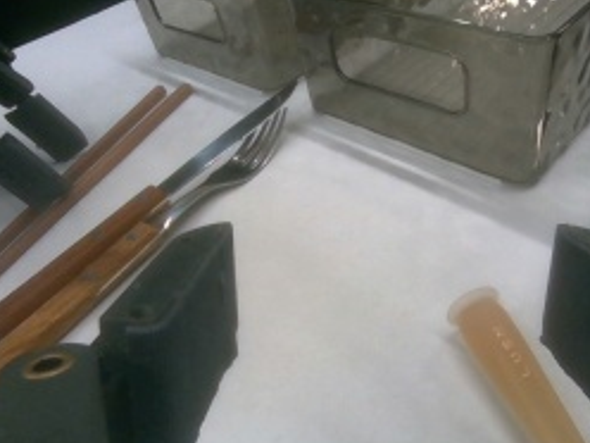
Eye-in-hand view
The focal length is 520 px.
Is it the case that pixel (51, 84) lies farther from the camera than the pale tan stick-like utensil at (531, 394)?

yes

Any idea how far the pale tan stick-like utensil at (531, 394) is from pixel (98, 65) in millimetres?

roughly 415 mm

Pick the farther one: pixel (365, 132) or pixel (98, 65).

pixel (98, 65)

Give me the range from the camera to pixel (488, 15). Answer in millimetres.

roughly 371 mm

